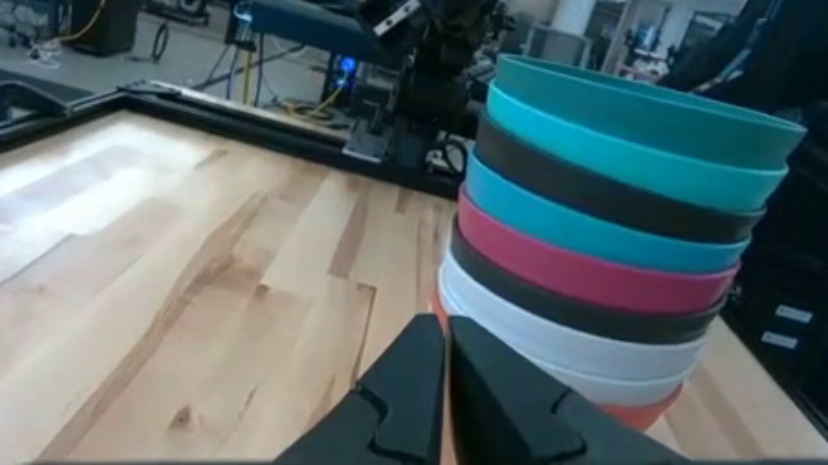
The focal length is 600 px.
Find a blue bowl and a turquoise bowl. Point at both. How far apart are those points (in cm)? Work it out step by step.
Blue bowl: pixel (697, 182), depth ≈ 21.9 cm
Turquoise bowl: pixel (684, 123), depth ≈ 21.2 cm
Gap in the image plane ≈ 2.2 cm
Depth gap = 21.9 - 21.2 = 0.7 cm
Total distance = sqrt(gap in the image plane^2 + depth gap^2) = sqrt(2.2^2 + 0.7^2) = 2.3 cm
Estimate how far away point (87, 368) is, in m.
0.29
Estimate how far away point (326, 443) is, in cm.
6.2
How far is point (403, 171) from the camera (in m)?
0.68
